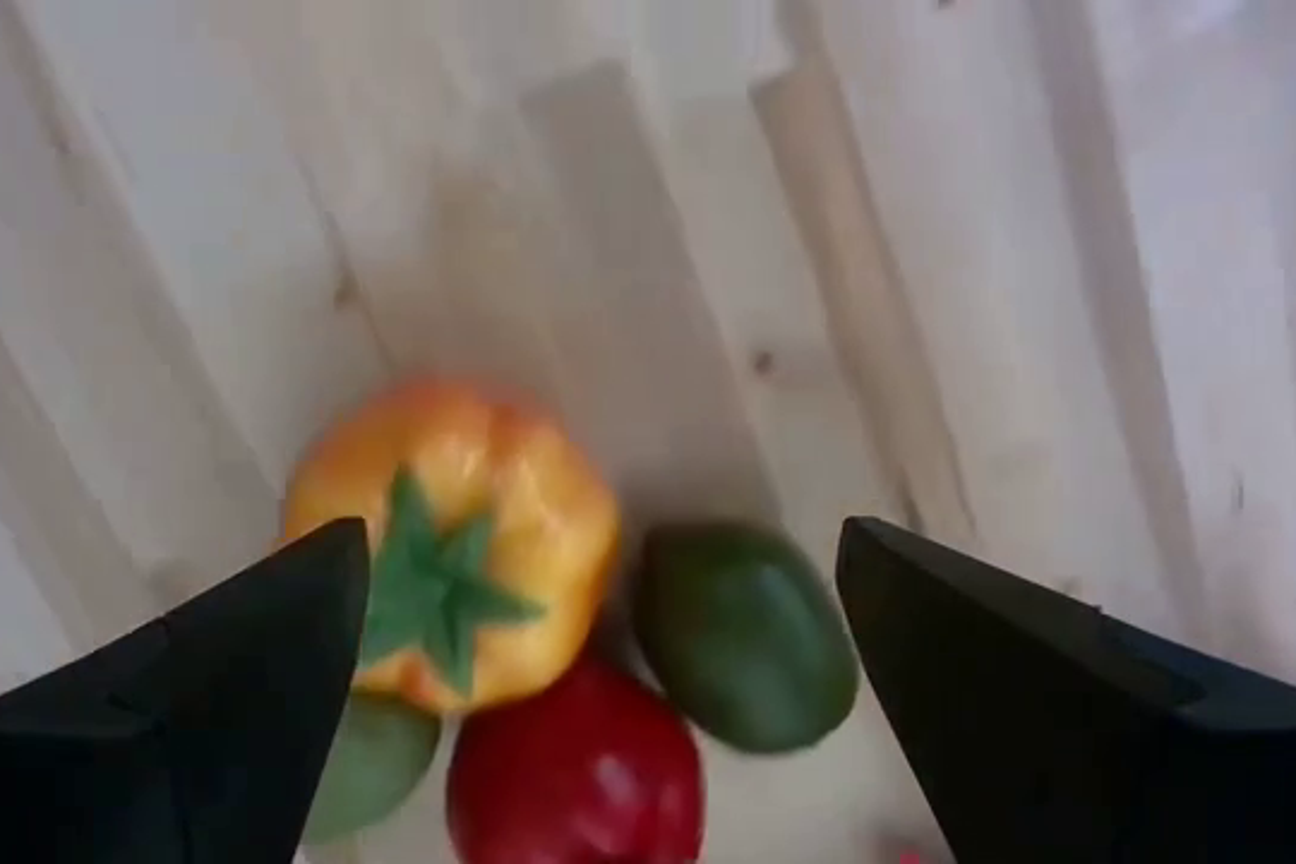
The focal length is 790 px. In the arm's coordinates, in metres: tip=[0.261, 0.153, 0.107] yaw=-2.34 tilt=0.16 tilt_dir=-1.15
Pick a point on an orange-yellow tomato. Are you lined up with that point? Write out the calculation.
Orange-yellow tomato: at (493, 459)
Where the gripper would land: (564, 404)
Error right in the image ≈ -0.020 m
Error up in the image ≈ -0.003 m
Image right, in the arm's axes = (cos(yaw), sin(yaw)) = (cos(-2.34), sin(-2.34)) = (-0.696, -0.718)
Image up, in the arm's axes = (-sin(yaw), cos(yaw)) = (0.718, -0.696)
Move = error right × image right + error up × image up = -0.020 × (-0.696, -0.718) + (-0.003) × (0.718, -0.696) = (0.012, 0.016) m
Goal = tip + move = (0.261, 0.153) + (0.012, 0.016) = (0.273, 0.169) m
Distance to move = √(0.012² + 0.016²) = 0.02000 m
Lined up (within 0.02 m)? 0.02000 ≥ 0.02, so no
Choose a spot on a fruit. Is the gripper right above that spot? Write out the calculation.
Fruit: at (738, 622)
Where the gripper would land: (564, 404)
Error right in the image ≈ 0.043 m
Error up in the image ≈ -0.050 m
Image right, in the arm's axes = (cos(yaw), sin(yaw)) = (cos(-2.34), sin(-2.34)) = (-0.696, -0.718)
Image up, in the arm's axes = (-sin(yaw), cos(yaw)) = (0.718, -0.696)
Move = error right × image right + error up × image up = 0.043 × (-0.696, -0.718) + (-0.050) × (0.718, -0.696) = (-0.066, 0.004) m
Goal = tip + move = (0.261, 0.153) + (-0.066, 0.004) = (0.195, 0.157) m
Distance to move = √((-0.066)² + 0.004²) = 0.066 m
Lined up (within 0.02 m)? 0.066 ≥ 0.02, so no
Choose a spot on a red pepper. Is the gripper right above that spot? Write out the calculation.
Red pepper: at (579, 771)
Where the gripper would land: (564, 404)
Error right in the image ≈ 0.000 m
Error up in the image ≈ -0.079 m
Image right, in the arm's axes = (cos(yaw), sin(yaw)) = (cos(-2.34), sin(-2.34)) = (-0.696, -0.718)
Image up, in the arm's axes = (-sin(yaw), cos(yaw)) = (0.718, -0.696)
Move = error right × image right + error up × image up = 0.000 × (-0.696, -0.718) + (-0.079) × (0.718, -0.696) = (-0.057, 0.055) m
Goal = tip + move = (0.261, 0.153) + (-0.057, 0.055) = (0.204, 0.208) m
Distance to move = √((-0.057)² + 0.055²) = 0.079 m
Lined up (within 0.02 m)? 0.079 ≥ 0.02, so no
